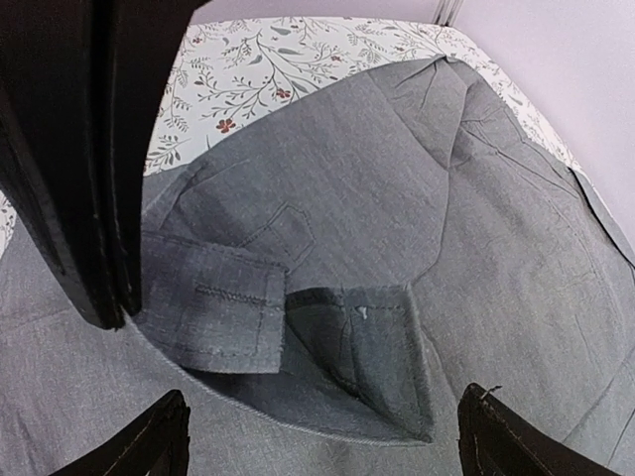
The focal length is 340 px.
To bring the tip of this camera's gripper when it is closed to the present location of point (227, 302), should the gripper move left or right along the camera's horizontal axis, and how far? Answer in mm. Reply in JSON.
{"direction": "left", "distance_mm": 27}

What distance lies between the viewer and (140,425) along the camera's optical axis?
6.9 cm

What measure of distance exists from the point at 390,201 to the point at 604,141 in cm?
35.7

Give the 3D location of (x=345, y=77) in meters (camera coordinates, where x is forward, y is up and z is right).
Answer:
(0.363, 0.184, 0.031)

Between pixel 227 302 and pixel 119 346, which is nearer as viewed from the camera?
pixel 227 302

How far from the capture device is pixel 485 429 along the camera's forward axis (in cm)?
7.4

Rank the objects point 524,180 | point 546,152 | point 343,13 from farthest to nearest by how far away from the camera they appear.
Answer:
1. point 343,13
2. point 546,152
3. point 524,180

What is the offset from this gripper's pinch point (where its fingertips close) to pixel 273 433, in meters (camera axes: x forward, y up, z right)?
(0.087, -0.068, -0.029)

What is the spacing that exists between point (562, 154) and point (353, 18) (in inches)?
14.79

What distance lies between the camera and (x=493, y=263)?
0.267 metres

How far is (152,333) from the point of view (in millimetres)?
73

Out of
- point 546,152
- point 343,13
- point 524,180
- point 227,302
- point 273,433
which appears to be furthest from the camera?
point 343,13

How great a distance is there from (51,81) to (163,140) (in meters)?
0.270

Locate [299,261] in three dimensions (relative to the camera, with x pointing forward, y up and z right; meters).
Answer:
(0.234, -0.017, -0.014)

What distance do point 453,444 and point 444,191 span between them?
0.706ft

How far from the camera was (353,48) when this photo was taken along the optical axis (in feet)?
1.326

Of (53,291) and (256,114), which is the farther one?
(256,114)

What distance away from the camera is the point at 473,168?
0.322 meters

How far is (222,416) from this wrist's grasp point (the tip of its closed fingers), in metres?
0.121

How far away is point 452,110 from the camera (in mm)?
361

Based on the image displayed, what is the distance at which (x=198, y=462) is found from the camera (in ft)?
0.537

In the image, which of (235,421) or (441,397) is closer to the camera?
(235,421)

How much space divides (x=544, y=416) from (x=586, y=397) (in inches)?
2.40

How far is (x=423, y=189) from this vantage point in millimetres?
293

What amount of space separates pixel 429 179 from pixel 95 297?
291mm

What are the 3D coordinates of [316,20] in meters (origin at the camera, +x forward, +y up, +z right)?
(0.435, 0.323, -0.005)

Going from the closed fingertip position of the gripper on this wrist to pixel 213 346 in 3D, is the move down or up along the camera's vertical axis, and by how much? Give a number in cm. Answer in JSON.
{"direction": "up", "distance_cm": 2.5}
